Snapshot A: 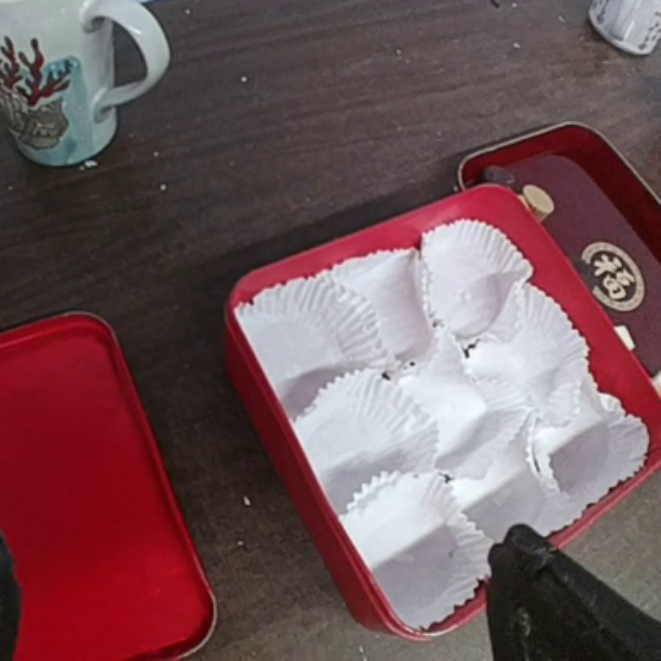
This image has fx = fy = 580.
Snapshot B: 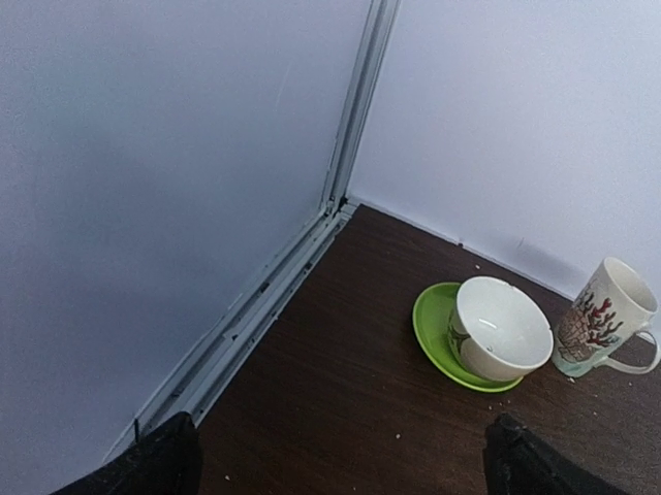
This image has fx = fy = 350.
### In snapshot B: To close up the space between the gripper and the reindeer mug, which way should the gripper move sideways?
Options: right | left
right

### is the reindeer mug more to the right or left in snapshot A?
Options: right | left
left

